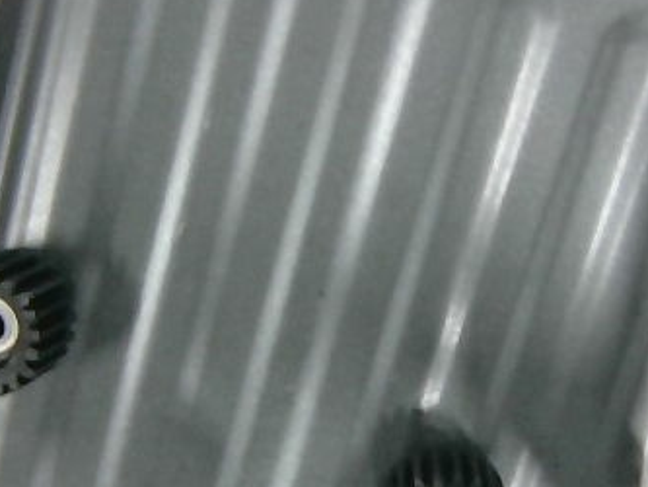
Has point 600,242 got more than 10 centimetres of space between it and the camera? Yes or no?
yes
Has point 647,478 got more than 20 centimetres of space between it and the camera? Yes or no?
no
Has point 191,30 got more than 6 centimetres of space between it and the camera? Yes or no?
yes
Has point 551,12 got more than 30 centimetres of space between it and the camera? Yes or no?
no
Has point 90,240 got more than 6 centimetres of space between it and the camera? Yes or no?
yes
